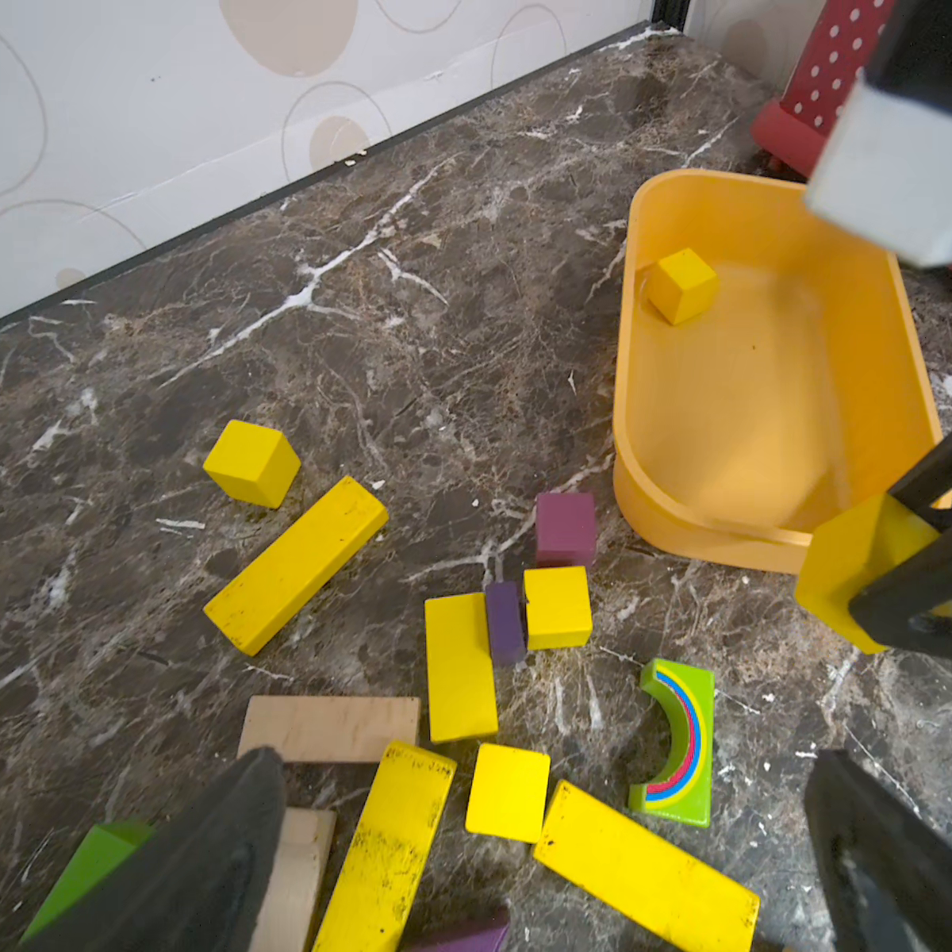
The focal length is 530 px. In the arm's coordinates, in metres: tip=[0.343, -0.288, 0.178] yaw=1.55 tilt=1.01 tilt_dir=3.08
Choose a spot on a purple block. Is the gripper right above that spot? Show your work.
Purple block: pixel (564, 510)
Spot straight below the gripper: (524, 798)
Error right in the image ≈ 0.019 m
Error up in the image ≈ 0.120 m
Image right, in the arm's axes = (cos(yaw), sin(yaw)) = (cos(1.55), sin(1.55)) = (0.021, 1.000)
Image up, in the arm's axes = (-sin(yaw), cos(yaw)) = (-1.000, 0.021)
Move = error right * image right + error up * image up = 0.019 * (0.021, 1.000) + 0.120 * (-1.000, 0.021) = (-0.120, 0.022) m
New position = tip + move = (0.343, -0.288) + (-0.120, 0.022) = (0.223, -0.266) m
Distance to move = sqrt((-0.120)^2 + 0.022^2) = 0.122 m
Lined up (within 0.02 m)? 0.122 >= 0.02, so no
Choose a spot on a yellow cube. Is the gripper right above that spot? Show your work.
Yellow cube: pixel (252, 464)
Spot straight below the gripper: (524, 798)
Error right in the image ≈ -0.142 m
Error up in the image ≈ 0.139 m
Image right, in the arm's axes = (cos(yaw), sin(yaw)) = (cos(1.55), sin(1.55)) = (0.021, 1.000)
Image up, in the arm's axes = (-sin(yaw), cos(yaw)) = (-1.000, 0.021)
Move = error right * image right + error up * image up = -0.142 * (0.021, 1.000) + 0.139 * (-1.000, 0.021) = (-0.142, -0.139) m
New position = tip + move = (0.343, -0.288) + (-0.142, -0.139) = (0.201, -0.427) m
Distance to move = sqrt((-0.142)^2 + (-0.139)^2) = 0.199 m
Lined up (within 0.02 m)? 0.199 >= 0.02, so no
